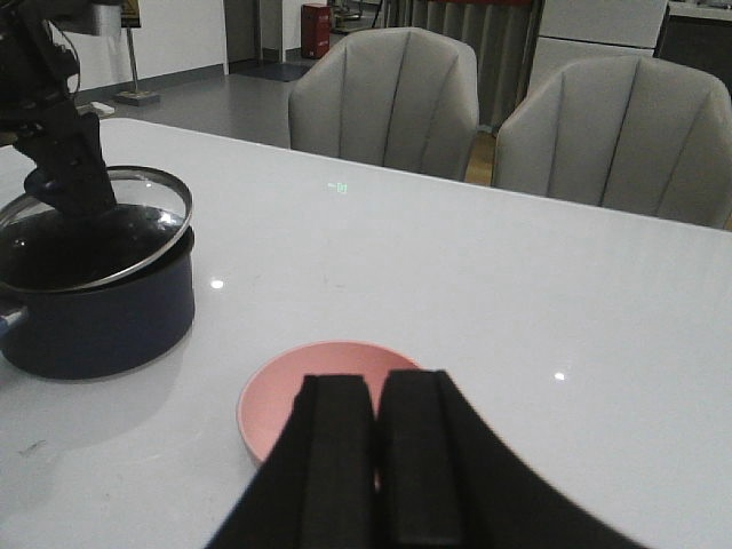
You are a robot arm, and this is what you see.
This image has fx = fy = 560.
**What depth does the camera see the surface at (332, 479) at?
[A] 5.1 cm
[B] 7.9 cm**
[B]

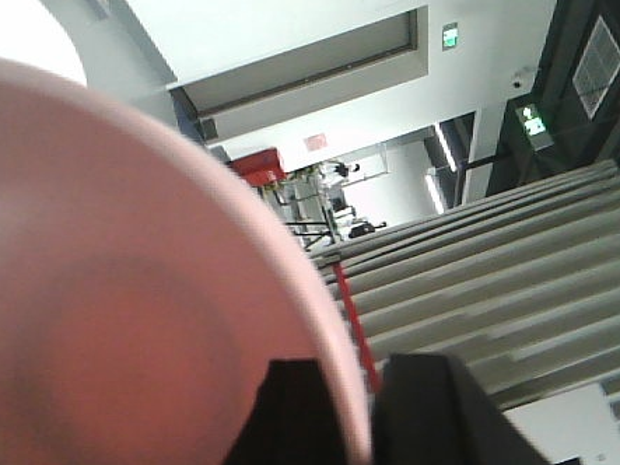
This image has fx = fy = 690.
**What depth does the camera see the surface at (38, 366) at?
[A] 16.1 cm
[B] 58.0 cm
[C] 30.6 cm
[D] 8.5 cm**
[A]

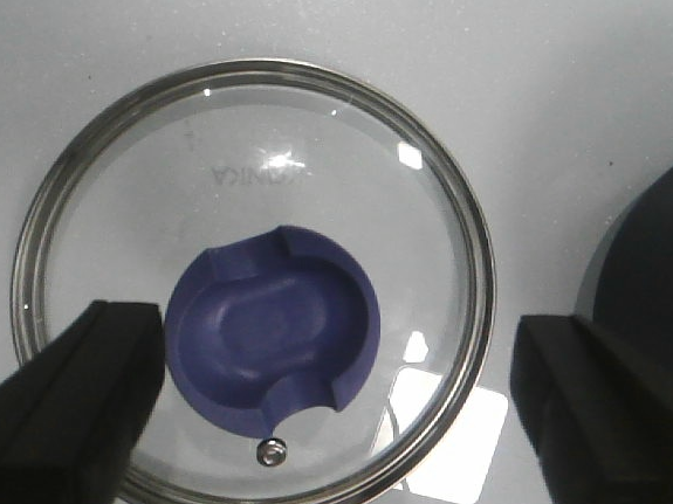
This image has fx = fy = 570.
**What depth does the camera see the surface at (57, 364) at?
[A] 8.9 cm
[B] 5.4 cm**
[A]

